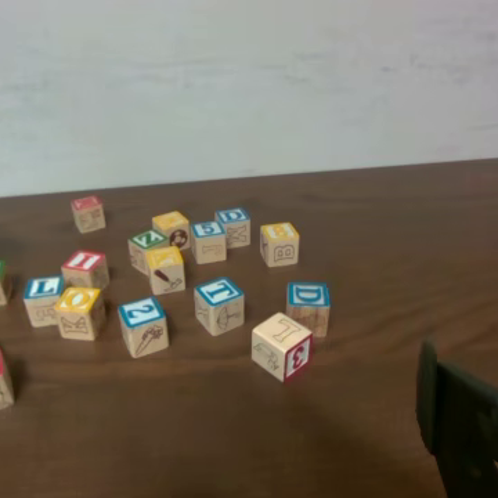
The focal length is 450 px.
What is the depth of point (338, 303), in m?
0.377
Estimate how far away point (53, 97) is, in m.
0.556
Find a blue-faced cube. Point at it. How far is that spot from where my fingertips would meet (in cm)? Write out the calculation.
Where the fingertips would meet: pixel (188, 412), depth: about 9.5 cm
Blue-faced cube: pixel (219, 299), depth: about 34.4 cm
Ahead = object depth - fingertip depth = 34.4 - 9.5 = 24.9 cm
Right of the fingertips: about 2.3 cm
Down from the fingertips: about 0.5 cm
Straight-line distance = sqrt(ahead^2 + right^2 + down^2) = sqrt(24.9^2 + 2.3^2 + 0.5^2) = 25.0 cm
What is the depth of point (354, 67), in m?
0.560
